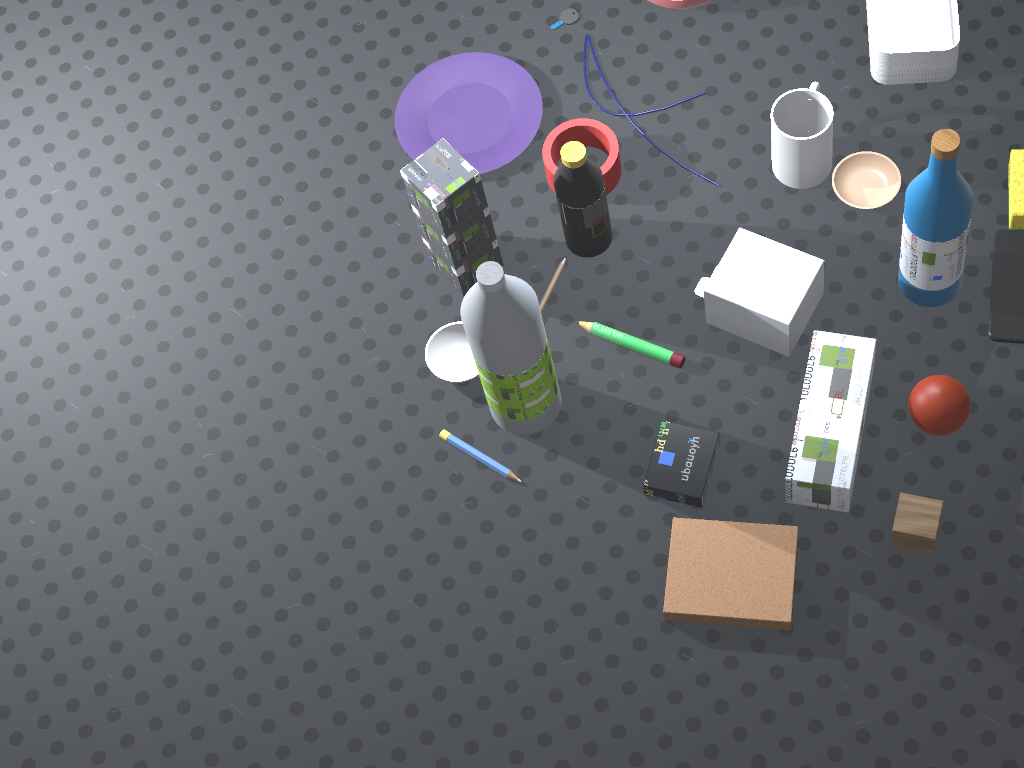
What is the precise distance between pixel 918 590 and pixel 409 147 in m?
0.878

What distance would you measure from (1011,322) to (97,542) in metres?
1.131

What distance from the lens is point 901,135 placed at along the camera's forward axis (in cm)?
247.3

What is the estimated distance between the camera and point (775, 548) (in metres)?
2.211

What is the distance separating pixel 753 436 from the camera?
7.571 feet

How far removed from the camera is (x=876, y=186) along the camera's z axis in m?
2.438

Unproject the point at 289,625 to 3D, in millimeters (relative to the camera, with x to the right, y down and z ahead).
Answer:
(-260, 283, 2275)

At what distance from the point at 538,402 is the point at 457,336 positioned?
0.178 m

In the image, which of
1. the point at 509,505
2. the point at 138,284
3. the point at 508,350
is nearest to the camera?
the point at 508,350

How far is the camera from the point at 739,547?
2.218 meters

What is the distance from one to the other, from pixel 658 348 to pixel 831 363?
21.8 cm

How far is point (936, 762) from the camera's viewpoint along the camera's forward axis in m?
2.102

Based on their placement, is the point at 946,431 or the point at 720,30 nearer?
the point at 946,431

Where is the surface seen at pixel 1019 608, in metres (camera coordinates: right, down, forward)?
(0.566, 0.250, 2.169)

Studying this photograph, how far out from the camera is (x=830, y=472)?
2.201m

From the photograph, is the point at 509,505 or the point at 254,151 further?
the point at 254,151

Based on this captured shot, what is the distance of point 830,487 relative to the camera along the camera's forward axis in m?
2.197
